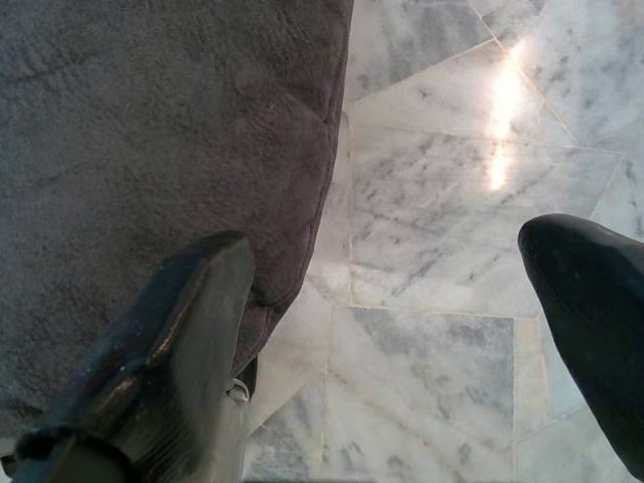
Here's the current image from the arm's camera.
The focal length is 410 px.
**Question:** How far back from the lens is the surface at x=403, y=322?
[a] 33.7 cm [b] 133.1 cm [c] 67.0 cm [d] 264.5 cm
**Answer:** [c] 67.0 cm

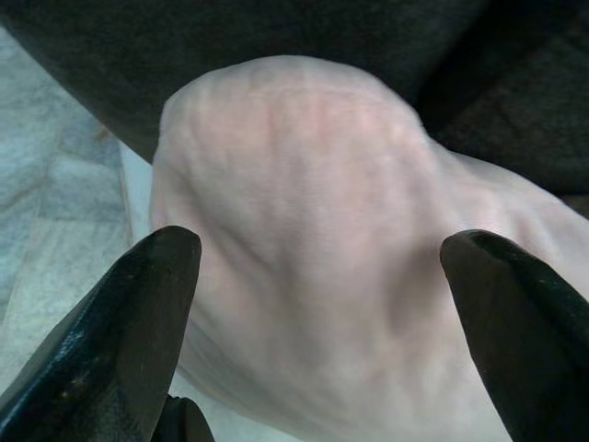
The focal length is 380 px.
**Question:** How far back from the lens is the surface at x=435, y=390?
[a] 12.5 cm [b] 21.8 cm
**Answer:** [a] 12.5 cm

